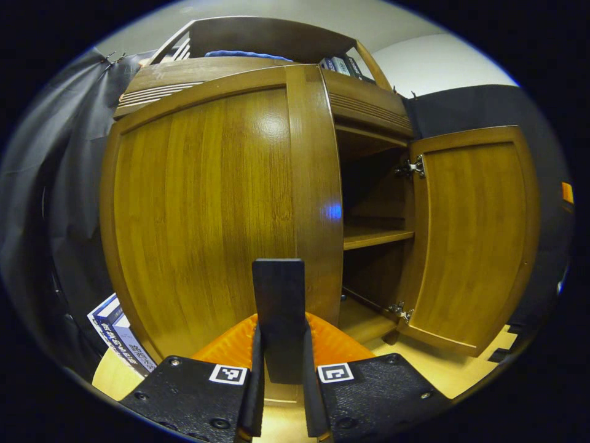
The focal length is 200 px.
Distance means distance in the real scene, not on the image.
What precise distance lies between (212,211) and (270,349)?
127 millimetres

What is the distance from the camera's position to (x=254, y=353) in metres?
0.080

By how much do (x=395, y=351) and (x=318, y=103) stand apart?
2.092 ft

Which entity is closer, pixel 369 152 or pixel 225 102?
pixel 225 102

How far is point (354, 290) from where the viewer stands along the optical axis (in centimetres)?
59.7

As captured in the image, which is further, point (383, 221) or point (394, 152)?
point (383, 221)

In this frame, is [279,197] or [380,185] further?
[380,185]

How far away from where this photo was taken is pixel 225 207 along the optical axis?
0.487 ft

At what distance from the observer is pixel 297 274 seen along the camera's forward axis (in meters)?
0.109

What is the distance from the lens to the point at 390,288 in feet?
1.465

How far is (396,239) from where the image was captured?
35.7cm

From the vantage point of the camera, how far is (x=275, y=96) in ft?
0.476

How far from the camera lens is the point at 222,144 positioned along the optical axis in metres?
0.146

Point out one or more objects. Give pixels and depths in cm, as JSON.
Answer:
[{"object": "handle", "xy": [278, 320], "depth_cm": 10.9}]

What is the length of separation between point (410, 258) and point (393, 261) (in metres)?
0.058

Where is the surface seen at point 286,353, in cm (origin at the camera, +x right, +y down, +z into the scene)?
(-0.4, 10.3, 10.7)

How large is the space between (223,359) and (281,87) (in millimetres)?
235

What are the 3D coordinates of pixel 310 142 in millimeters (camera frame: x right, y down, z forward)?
(13, -71, 145)
